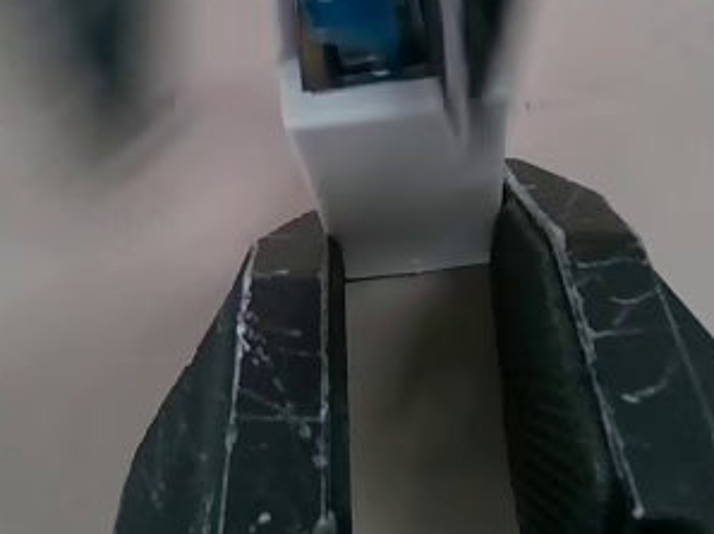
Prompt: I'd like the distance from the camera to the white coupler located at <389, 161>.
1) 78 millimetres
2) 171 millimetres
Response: 1

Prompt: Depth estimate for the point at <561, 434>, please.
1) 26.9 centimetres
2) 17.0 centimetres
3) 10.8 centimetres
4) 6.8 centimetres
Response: 4

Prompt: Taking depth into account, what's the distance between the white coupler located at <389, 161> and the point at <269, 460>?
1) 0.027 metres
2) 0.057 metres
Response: 1

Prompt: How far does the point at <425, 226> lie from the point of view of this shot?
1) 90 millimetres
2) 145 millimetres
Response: 1

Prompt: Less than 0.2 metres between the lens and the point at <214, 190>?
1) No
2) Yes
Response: 2

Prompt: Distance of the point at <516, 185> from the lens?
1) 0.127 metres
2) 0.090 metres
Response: 2

